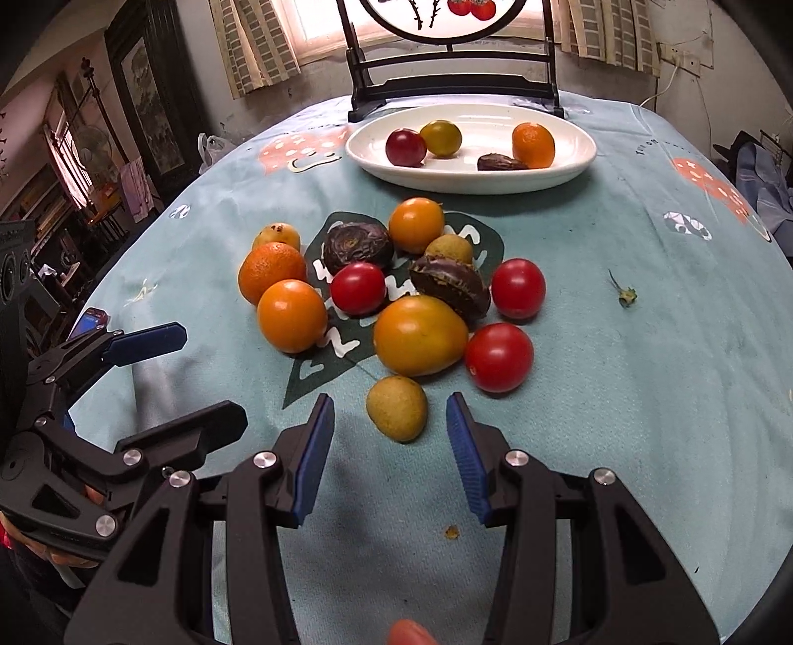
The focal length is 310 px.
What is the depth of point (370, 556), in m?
0.094
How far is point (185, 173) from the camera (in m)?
1.207
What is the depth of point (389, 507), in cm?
10.7
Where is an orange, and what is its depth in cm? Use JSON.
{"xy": [290, 312], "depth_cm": 14.6}
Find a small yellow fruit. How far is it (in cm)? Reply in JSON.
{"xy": [285, 233], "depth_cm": 19.8}
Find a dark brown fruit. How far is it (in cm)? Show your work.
Position in the image: (351, 242)
Edge pixels: (323, 251), (392, 242)
Size in the image = √((392 - 323)² + (251 - 242)²) = 70 px
Actual size ≈ 4.5 cm
Depth = focal length · actual size / size in the image = 310 · 4.5 / 70 = 19.9 cm
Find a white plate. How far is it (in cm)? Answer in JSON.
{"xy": [485, 126], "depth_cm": 31.1}
